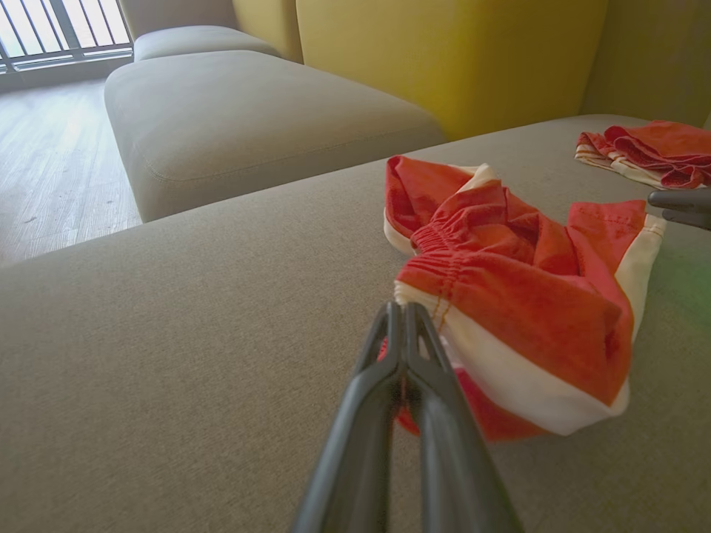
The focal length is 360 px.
Let me know the depth of the spot at (311, 292).
A. 1.0 inches B. 9.8 inches C. 2.2 inches D. 4.6 inches
B. 9.8 inches
Please give distance of the spot at (657, 297) from the spot at (383, 66).
A. 34.5 inches B. 61.5 inches C. 19.3 inches D. 109.8 inches
A. 34.5 inches
Judge whether the spot at (475, 38) lies more than 16 inches away from the camera.
A. Yes B. No
A. Yes
Under 4.3 inches from the camera, the spot at (657, 297)?
A. No B. Yes
A. No
The spot at (164, 516) and the spot at (383, 66): which is further from the camera?
A. the spot at (383, 66) B. the spot at (164, 516)
A. the spot at (383, 66)
please estimate depth for the spot at (615, 424)
A. 4.2 inches B. 10.6 inches C. 6.6 inches
C. 6.6 inches
I'd like to know the distance between the spot at (475, 38) and the spot at (322, 374).
A. 154.5 inches B. 86.1 inches C. 48.0 inches D. 26.8 inches
D. 26.8 inches
Compute the depth of the spot at (322, 374) in camera coordinates.
A. 7.8 inches B. 4.4 inches
A. 7.8 inches
